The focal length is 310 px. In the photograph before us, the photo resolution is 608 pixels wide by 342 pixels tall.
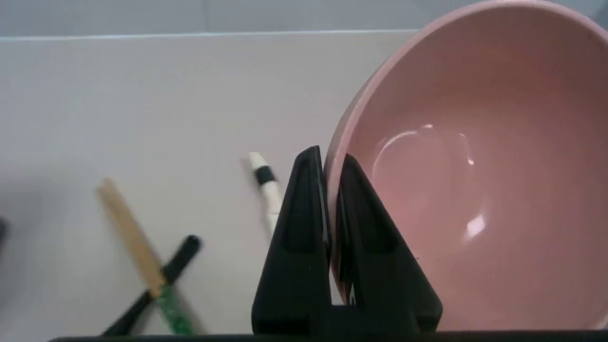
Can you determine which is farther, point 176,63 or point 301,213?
point 176,63

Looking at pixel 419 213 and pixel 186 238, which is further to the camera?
pixel 186 238

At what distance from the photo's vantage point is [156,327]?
0.880ft

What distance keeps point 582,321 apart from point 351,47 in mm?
685

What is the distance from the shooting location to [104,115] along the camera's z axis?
1.416 ft

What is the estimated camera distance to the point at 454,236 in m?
0.165

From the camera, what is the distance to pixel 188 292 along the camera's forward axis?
0.293 metres

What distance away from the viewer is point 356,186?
0.325 feet

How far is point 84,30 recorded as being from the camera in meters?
0.551

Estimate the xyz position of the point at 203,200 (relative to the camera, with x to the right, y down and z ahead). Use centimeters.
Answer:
(-11.4, 3.0, 36.7)

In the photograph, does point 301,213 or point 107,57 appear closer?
point 301,213

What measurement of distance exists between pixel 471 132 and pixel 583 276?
0.083 meters

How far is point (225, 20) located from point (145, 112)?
0.956ft

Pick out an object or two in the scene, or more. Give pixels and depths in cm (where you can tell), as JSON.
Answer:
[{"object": "pale wooden stick", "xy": [133, 237], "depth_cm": 30.6}, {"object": "bowl", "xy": [475, 190], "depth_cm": 16.7}, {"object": "black band", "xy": [263, 175]}]

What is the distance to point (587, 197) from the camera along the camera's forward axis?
14.8cm

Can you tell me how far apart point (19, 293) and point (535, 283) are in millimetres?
376

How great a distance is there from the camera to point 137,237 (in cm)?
30.3

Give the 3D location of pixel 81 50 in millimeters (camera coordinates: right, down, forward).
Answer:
(-371, -210, 524)
